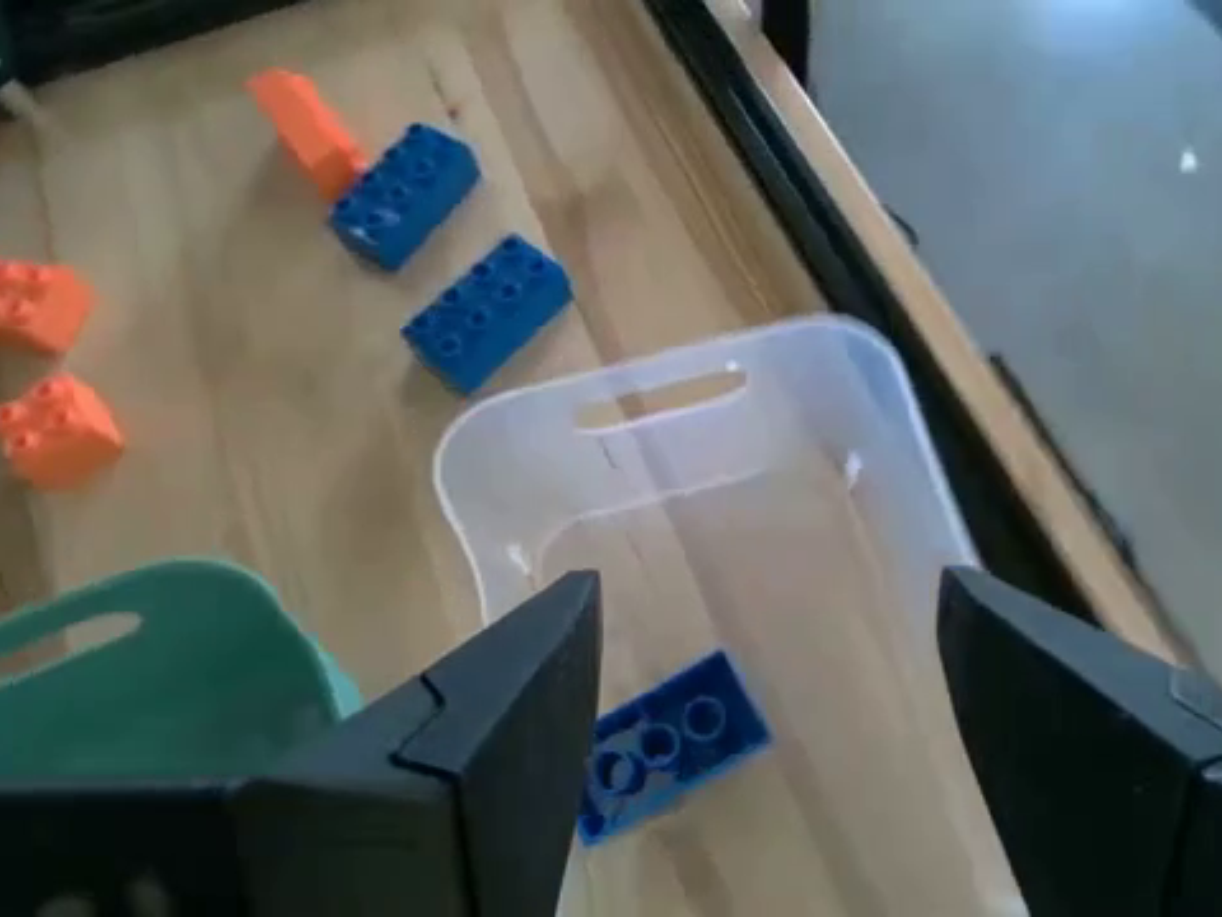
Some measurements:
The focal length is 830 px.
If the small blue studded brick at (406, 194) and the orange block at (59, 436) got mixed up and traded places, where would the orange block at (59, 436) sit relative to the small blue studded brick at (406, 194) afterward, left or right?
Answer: right
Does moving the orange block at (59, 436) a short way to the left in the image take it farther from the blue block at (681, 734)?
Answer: yes
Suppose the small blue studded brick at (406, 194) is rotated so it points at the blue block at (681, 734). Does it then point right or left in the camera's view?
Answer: right
